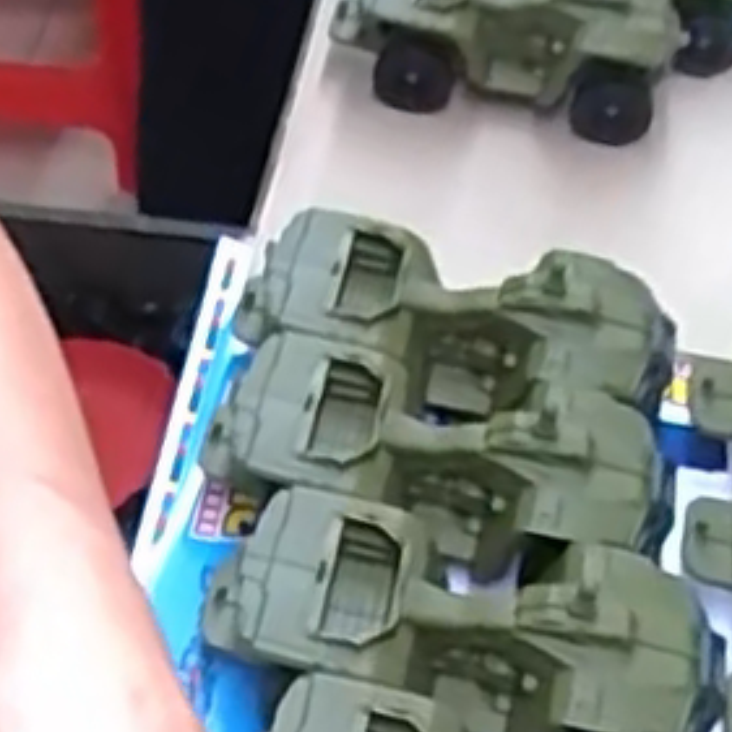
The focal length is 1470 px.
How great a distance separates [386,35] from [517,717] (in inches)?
16.07

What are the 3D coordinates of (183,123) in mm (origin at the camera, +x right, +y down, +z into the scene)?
(-192, -256, 1532)

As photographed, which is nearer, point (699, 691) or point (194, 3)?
point (699, 691)

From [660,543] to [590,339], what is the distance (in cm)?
9.8

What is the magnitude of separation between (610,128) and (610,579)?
34.0cm

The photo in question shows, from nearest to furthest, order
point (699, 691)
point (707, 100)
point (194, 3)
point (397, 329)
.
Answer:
point (699, 691) → point (397, 329) → point (707, 100) → point (194, 3)

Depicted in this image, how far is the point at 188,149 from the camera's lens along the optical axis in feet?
5.092

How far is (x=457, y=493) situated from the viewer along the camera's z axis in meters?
0.631

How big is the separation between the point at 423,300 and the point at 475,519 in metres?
0.106

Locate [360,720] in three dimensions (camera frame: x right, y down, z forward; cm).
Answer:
(-0.2, 12.8, 53.8)

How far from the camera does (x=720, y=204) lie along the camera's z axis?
2.841 feet

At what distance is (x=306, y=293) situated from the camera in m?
0.663

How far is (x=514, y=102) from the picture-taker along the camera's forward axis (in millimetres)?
871

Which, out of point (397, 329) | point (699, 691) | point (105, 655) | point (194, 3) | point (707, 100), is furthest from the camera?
point (194, 3)

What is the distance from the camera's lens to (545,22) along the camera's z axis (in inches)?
32.38

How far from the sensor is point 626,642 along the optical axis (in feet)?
1.828

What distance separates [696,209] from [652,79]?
0.086 m

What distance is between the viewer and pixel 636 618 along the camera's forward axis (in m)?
0.564

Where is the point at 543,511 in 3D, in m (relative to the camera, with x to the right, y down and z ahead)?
(0.070, 0.058, 0.596)

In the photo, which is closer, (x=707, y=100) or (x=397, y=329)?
(x=397, y=329)

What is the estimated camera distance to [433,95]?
2.720ft

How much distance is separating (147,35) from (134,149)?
0.523 ft

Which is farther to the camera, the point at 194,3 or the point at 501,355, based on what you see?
the point at 194,3
